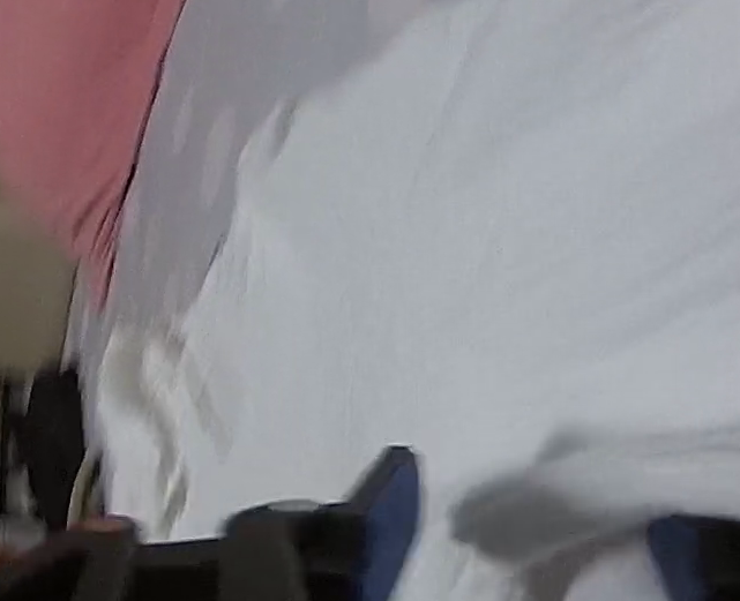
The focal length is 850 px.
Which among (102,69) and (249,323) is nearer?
(249,323)

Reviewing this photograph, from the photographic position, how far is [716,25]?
171 millimetres

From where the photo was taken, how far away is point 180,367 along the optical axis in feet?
1.948

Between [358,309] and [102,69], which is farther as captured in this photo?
[102,69]

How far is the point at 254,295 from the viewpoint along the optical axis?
0.454 m

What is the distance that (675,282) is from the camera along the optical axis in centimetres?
15.0

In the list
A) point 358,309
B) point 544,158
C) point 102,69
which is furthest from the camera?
point 102,69

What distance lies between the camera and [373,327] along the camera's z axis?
31.1cm

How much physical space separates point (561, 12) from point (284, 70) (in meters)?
0.273

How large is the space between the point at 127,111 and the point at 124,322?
0.272 metres

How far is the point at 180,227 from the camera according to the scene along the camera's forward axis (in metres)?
0.684

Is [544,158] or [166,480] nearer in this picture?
[544,158]

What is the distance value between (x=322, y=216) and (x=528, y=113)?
6.05 inches

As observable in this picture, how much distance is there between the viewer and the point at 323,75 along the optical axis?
40.7 cm

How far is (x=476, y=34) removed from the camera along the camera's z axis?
267 mm

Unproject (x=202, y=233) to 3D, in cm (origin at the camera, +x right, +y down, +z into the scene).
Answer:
(-12.0, -4.6, 60.8)

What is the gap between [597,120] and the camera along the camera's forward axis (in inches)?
8.18

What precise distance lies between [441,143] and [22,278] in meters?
1.480

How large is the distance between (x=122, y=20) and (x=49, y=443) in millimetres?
660

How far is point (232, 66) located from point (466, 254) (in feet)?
1.277

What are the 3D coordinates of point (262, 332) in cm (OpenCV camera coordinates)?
(-5.5, 1.6, 43.7)

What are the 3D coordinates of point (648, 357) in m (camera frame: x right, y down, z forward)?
(0.050, 0.011, 0.151)

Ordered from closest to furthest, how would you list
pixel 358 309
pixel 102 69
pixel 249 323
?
pixel 358 309, pixel 249 323, pixel 102 69
